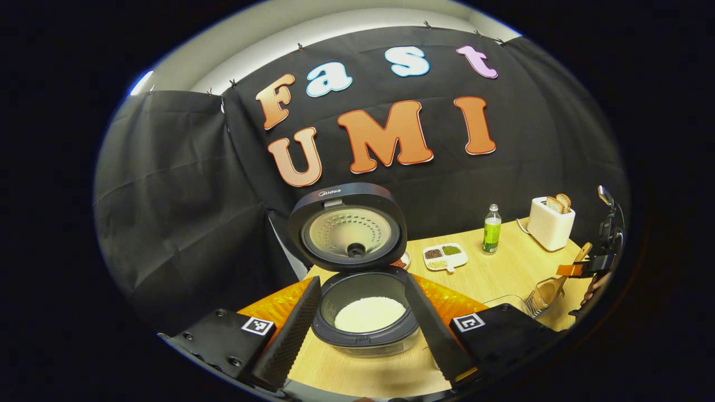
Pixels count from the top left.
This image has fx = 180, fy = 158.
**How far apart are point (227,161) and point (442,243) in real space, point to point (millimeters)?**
I'd say 1272 millimeters.

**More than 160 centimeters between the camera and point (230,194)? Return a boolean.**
false

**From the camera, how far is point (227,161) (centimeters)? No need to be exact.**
Roughly 84 centimeters from the viewpoint.

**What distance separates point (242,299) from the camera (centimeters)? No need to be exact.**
The depth is 67 centimeters.

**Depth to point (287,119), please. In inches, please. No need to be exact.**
Depth: 32 inches.

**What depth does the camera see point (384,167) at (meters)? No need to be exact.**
Estimated at 0.76 meters.

